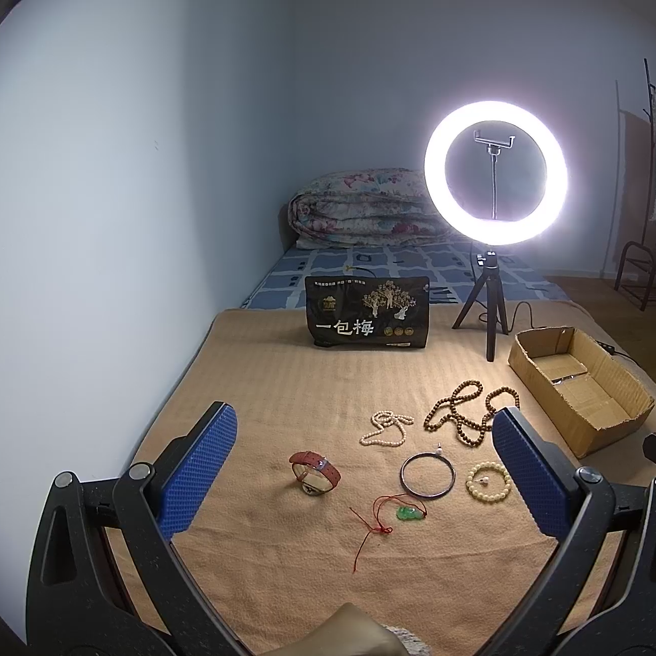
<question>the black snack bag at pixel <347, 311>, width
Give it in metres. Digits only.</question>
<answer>0.130</answer>
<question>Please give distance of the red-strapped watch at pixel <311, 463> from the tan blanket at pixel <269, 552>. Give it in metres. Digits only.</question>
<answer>0.121</answer>
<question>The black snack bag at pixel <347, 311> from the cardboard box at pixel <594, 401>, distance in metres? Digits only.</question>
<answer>0.496</answer>
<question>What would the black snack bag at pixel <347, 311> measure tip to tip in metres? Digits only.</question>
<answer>0.236</answer>
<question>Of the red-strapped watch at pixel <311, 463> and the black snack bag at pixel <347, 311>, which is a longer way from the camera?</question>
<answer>black snack bag</answer>
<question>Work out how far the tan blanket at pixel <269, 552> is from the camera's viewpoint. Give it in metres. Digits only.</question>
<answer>0.261</answer>
